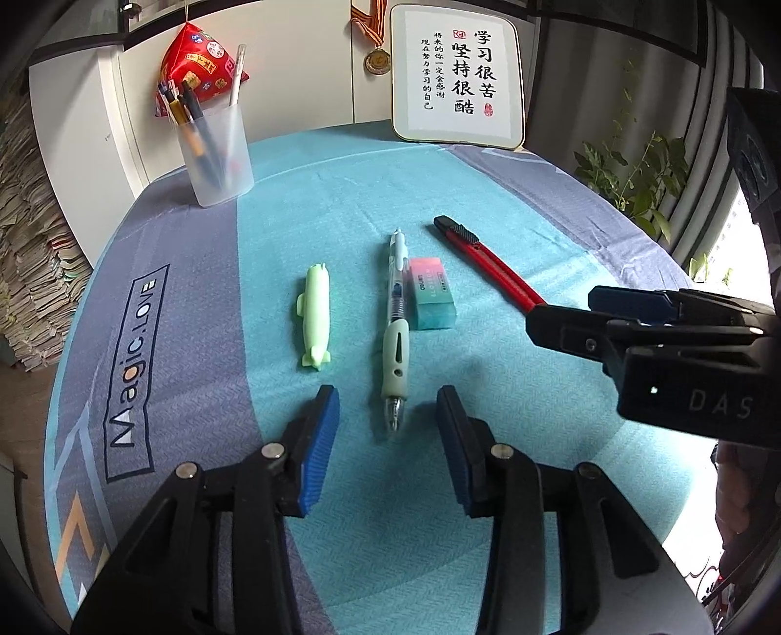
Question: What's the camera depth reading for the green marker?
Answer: Around 140 mm

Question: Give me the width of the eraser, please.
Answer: Around 20 mm

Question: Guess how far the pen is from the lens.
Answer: Around 136 mm

